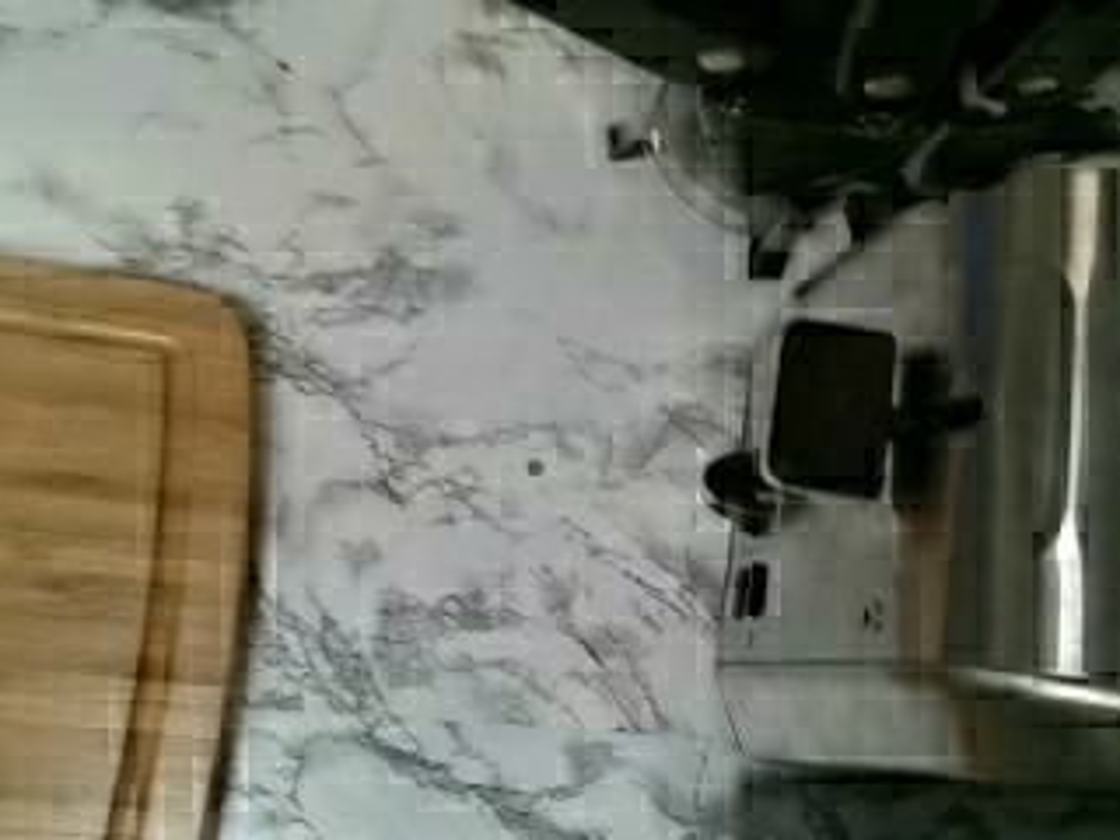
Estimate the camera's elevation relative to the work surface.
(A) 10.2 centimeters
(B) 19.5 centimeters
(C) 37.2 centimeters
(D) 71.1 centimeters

(C)

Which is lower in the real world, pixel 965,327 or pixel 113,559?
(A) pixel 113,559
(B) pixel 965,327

(A)

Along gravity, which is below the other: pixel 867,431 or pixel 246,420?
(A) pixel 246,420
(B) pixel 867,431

(A)

